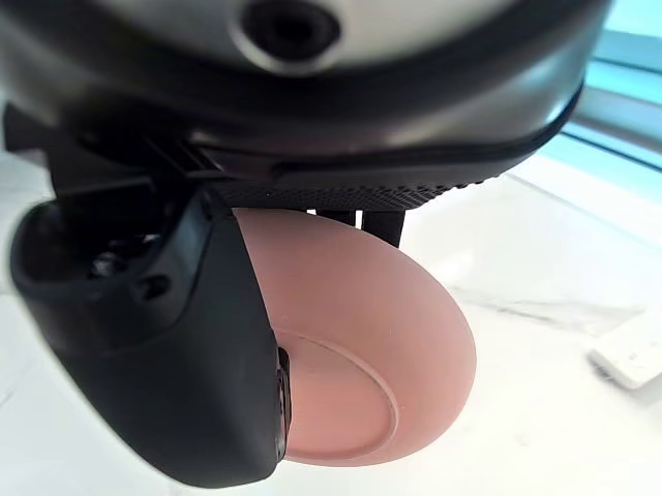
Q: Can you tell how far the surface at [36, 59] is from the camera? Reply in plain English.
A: The surface at [36, 59] is at a depth of 41 mm.
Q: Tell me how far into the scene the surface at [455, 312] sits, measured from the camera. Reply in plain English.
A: The distance between the camera and the surface at [455, 312] comes out to 130 mm.
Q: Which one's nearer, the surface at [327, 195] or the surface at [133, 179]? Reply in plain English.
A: Comparing the surface at [327, 195] with the surface at [133, 179], the nearer to the camera is the surface at [133, 179].
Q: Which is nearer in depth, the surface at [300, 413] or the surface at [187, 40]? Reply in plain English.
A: Of the surface at [300, 413] and the surface at [187, 40], nearest the camera position is the surface at [187, 40].
